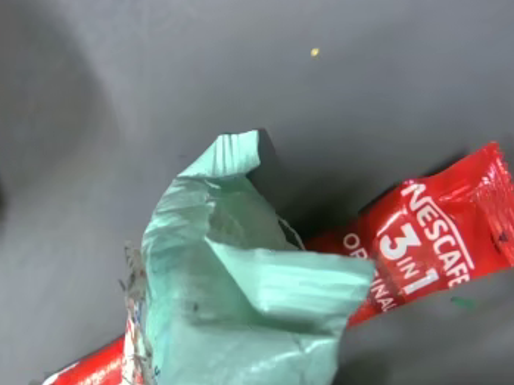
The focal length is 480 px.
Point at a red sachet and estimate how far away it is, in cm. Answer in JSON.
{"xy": [442, 233], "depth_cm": 10.8}
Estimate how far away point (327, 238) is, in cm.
11.7
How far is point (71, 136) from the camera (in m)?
0.117
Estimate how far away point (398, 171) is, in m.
0.114
